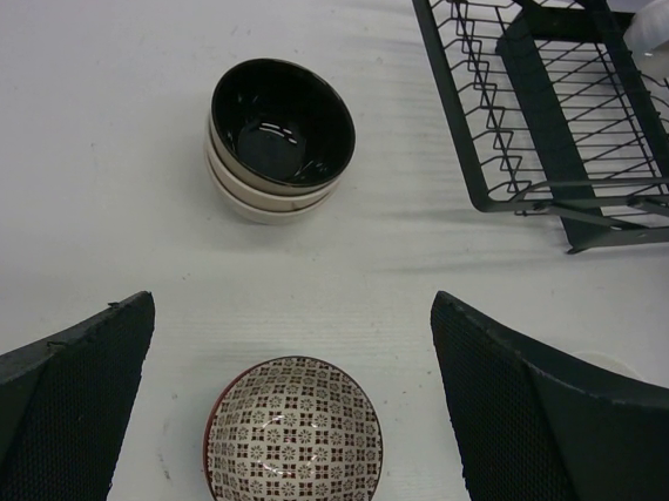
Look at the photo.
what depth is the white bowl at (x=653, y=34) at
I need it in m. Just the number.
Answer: 0.53
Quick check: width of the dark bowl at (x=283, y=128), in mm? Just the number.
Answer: 111
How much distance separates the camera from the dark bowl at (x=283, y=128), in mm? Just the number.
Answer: 388
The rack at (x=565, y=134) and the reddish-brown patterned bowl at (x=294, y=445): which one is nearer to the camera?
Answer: reddish-brown patterned bowl
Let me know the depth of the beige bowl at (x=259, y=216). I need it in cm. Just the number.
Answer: 37
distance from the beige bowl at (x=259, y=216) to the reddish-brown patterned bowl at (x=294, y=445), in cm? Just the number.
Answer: 18
